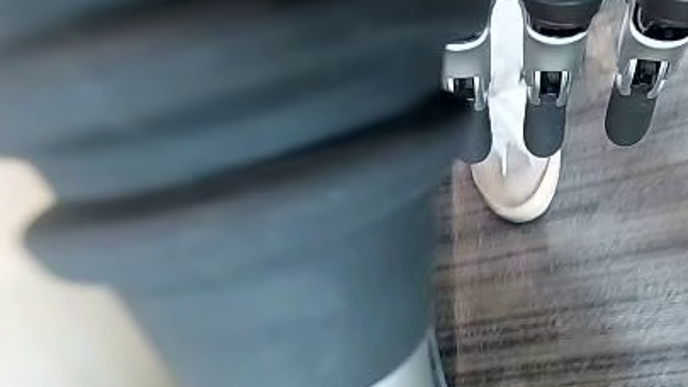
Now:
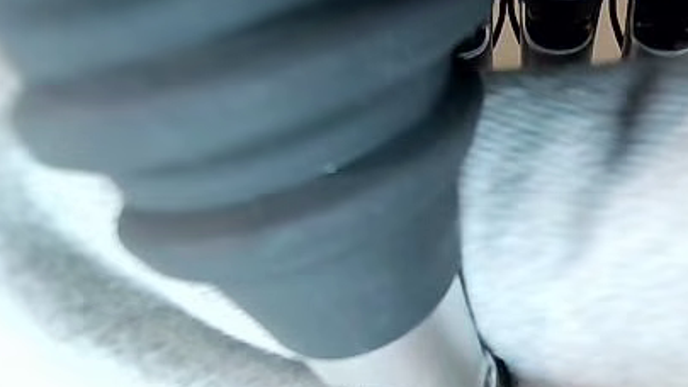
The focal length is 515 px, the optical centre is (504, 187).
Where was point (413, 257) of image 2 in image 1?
on the gripper
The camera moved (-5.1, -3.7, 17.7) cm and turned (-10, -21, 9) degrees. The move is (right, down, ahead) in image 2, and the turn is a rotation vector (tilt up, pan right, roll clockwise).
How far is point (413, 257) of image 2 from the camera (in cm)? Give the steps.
In image 1: it moves with the camera, so can't triangulate
Depth ≈ 6.8 cm
